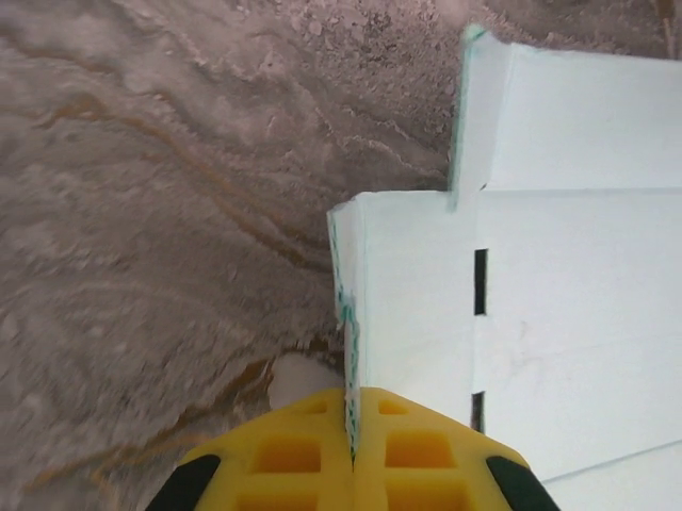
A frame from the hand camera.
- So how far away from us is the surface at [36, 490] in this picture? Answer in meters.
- About 0.099 meters from the camera.
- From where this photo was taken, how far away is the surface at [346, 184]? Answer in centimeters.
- Approximately 12.3 centimeters.
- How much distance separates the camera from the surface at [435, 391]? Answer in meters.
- Close to 0.127 meters.
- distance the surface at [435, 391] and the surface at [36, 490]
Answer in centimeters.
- Around 10.6 centimeters.
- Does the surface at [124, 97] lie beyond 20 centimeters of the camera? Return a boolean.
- False
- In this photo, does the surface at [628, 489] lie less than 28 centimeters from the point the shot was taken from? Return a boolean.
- True
